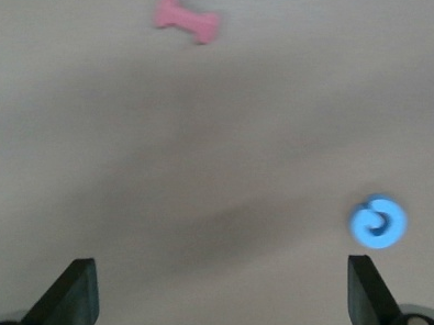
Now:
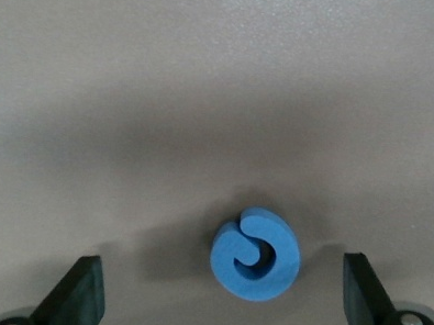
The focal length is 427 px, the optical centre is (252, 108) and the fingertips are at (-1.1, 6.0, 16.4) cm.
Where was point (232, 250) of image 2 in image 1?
[363, 220]
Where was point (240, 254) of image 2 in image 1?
[368, 222]
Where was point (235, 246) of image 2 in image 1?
[365, 218]
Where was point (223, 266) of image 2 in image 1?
[358, 229]
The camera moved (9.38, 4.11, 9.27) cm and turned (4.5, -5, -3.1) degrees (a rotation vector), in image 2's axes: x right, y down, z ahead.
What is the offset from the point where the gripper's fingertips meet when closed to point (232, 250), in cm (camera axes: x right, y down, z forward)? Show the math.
In image 1: (363, 220)
Lens distortion: small
With the camera's turn undone = (363, 220) rotated by (-4.5, 5, 3.1) degrees = (400, 268)
Disparity in x = 400 − 232 = 168 px
Pixels from centre = 400 − 252 = 148 px
Depth = (focal length × move right − pixels from centre × move ahead) / disparity = (427 × 9.38 − 148 × 9.27) / 168 = (4005.26 − 1371.96) / 168 = 2633.3 / 168 = 15.7 cm
Right of the camera = (x − centre x) × depth / focal length = (232 − 252) × 15.7 / 427 = -0.7 cm
Down from the camera = (y − centre y) × depth / focal length = (250 − 108) × 15.7 / 427 = 5.2 cm
From the fingertips = (right, down, depth) − fingertips = (-0.7, 5.2, 15.7) − (-1.1, 6.0, 16.4) = (0.4, -0.8, -0.7) cm
If I closed now, would that point be between the fingertips? yes
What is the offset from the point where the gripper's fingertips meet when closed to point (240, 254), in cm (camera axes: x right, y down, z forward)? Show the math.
In image 1: (368, 222)
Lens distortion: small
With the camera's turn undone = (368, 222) rotated by (-4.5, 5, 3.1) degrees = (405, 270)
Disparity in x = 405 − 240 = 165 px
Pixels from centre = 405 − 252 = 153 px
Depth = (focal length × move right − pixels from centre × move ahead) / disparity = (427 × 9.38 − 153 × 9.27) / 165 = (4005.26 − 1418.31) / 165 = 2586.95 / 165 = 15.7 cm
Right of the camera = (x − centre x) × depth / focal length = (240 − 252) × 15.7 / 427 = -0.4 cm
Down from the camera = (y − centre y) × depth / focal length = (254 − 108) × 15.7 / 427 = 5.4 cm
From the fingertips = (right, down, depth) − fingertips = (-0.4, 5.4, 15.7) − (-1.1, 6.0, 16.4) = (0.7, -0.6, -0.7) cm
If I closed now, would that point be between the fingertips? yes
